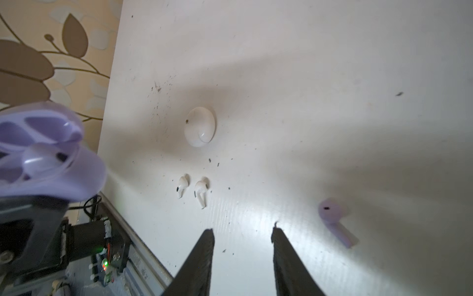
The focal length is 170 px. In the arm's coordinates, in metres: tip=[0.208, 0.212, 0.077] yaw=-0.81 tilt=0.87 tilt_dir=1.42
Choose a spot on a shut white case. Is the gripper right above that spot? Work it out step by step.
Shut white case: at (200, 126)
Going straight down, the gripper lands at: (286, 214)
Gap right in the image ≈ -0.096 m
Gap up in the image ≈ 0.089 m
Image right, in the arm's axes = (cos(yaw), sin(yaw)) = (cos(-0.81), sin(-0.81)) = (0.689, -0.724)
Image up, in the arm's axes = (-sin(yaw), cos(yaw)) = (0.724, 0.689)
Move = gap right * image right + gap up * image up = -0.096 * (0.689, -0.724) + 0.089 * (0.724, 0.689) = (-0.002, 0.131) m
Goal = tip + move = (0.208, 0.212) + (-0.002, 0.131) = (0.206, 0.343) m
Length of the move = sqrt((-0.002)^2 + 0.131^2) = 0.131 m
Lined up (within 0.02 m)? 0.131 >= 0.02, so no
